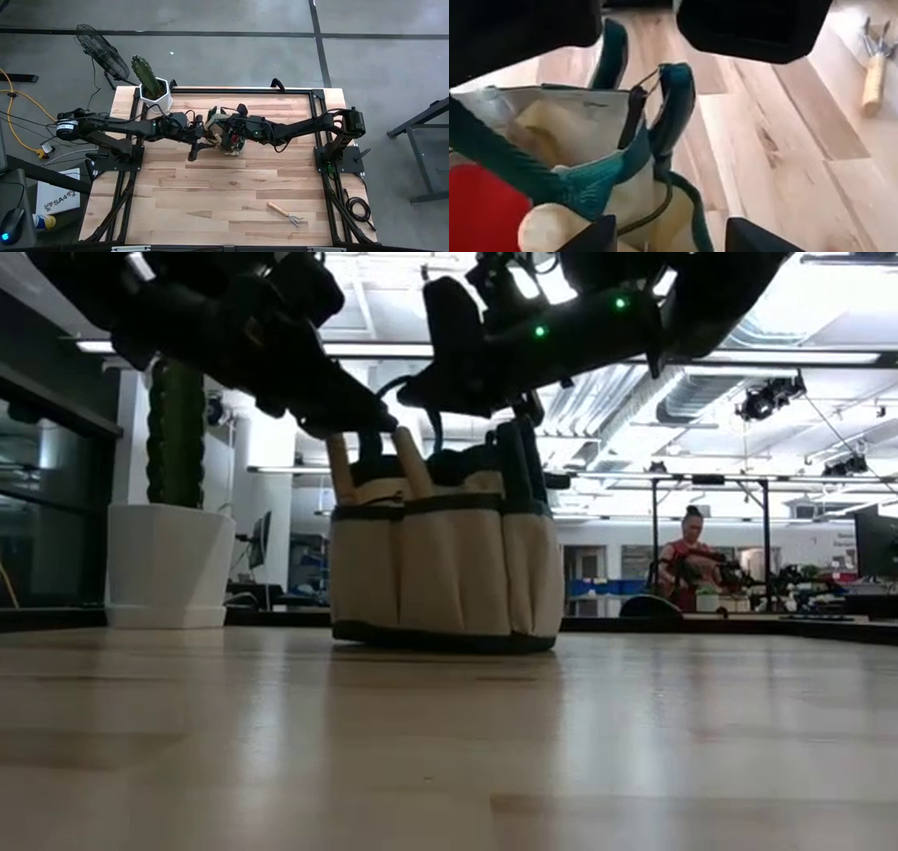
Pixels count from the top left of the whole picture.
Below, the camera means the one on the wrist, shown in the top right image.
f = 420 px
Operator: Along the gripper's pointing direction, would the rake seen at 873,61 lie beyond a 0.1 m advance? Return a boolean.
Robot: True
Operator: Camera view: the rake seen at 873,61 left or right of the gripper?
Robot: Right.
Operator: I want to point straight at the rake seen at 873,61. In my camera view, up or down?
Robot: Up.
